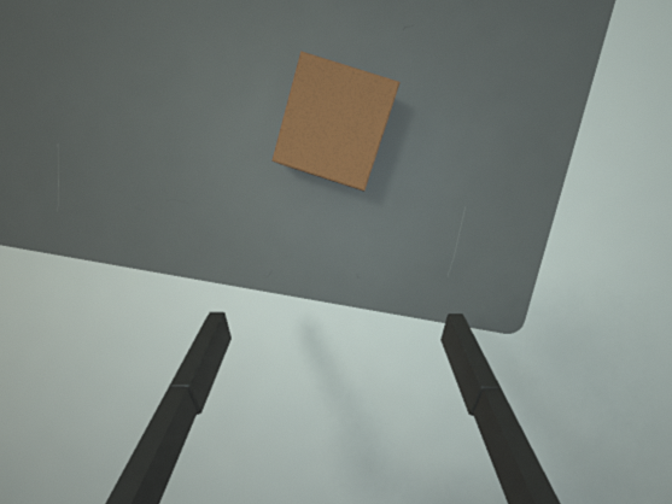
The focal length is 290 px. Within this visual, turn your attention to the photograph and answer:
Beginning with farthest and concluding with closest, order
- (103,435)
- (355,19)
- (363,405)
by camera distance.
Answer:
(103,435) → (363,405) → (355,19)

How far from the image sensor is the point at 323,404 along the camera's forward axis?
0.740 ft

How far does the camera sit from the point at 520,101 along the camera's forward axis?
17.1 cm

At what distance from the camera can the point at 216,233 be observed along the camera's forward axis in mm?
205

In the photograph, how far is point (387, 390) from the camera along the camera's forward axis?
218 millimetres

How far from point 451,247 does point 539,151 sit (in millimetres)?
80

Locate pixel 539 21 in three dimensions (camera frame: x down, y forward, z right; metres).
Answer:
(-0.136, 0.162, 0.120)

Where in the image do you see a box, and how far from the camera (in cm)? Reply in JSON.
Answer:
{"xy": [334, 121], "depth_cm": 15.7}

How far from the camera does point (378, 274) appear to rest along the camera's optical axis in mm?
201

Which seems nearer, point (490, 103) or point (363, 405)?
point (490, 103)

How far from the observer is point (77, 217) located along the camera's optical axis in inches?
8.37

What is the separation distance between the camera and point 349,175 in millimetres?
163

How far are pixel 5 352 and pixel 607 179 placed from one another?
0.465 m

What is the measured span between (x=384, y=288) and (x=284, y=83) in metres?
0.152

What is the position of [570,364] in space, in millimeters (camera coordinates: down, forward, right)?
(79, 202, 164)

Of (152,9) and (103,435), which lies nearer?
(152,9)

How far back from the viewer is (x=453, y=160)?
0.596 ft

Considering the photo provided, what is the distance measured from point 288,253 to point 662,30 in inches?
10.26
